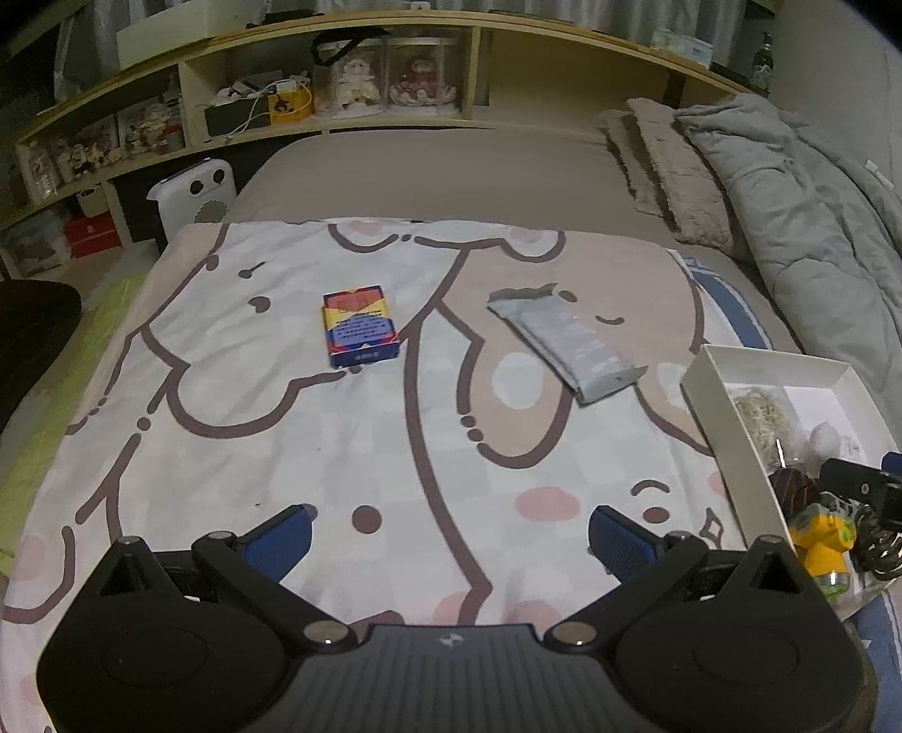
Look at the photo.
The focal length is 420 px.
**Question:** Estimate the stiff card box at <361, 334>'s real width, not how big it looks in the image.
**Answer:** 60 mm

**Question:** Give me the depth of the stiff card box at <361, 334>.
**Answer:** 357 mm

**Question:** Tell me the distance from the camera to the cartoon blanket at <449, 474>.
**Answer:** 297 mm

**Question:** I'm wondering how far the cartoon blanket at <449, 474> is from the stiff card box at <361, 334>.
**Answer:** 148 mm

